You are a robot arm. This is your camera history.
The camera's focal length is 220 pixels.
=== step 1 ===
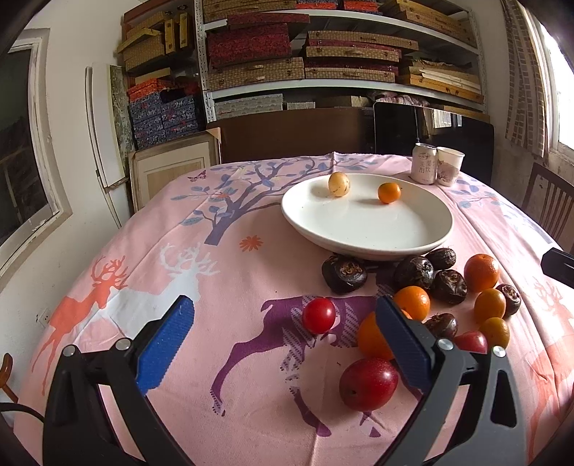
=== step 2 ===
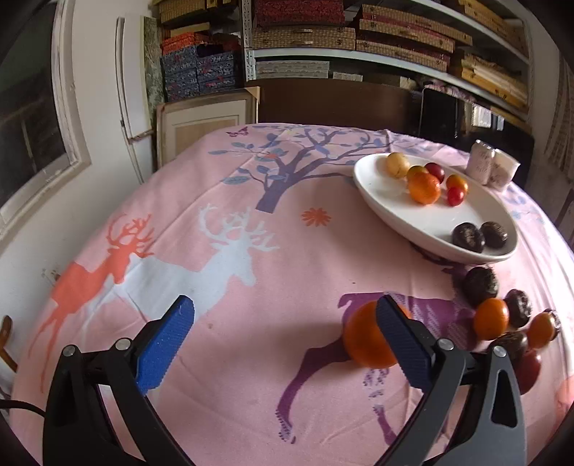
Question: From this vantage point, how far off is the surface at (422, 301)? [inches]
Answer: 6.3 inches

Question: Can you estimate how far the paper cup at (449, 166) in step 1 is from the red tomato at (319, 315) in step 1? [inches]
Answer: 18.6 inches

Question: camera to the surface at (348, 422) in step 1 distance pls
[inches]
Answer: 4.2 inches

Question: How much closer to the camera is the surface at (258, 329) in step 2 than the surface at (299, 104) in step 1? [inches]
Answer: 38.4 inches

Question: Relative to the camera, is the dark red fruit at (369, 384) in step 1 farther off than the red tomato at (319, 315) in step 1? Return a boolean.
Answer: false

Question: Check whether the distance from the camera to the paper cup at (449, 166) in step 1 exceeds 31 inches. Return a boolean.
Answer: false

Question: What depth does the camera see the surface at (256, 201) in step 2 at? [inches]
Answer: 10.8 inches

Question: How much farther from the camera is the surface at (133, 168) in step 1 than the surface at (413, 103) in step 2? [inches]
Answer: 9.7 inches

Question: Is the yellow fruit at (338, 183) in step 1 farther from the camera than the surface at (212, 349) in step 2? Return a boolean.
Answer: true

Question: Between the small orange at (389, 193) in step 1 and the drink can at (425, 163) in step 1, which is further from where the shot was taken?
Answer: the drink can

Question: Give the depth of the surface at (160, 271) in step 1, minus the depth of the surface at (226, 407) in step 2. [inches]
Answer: 5.9 inches

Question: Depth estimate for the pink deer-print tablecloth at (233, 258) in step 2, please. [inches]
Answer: 7.9 inches

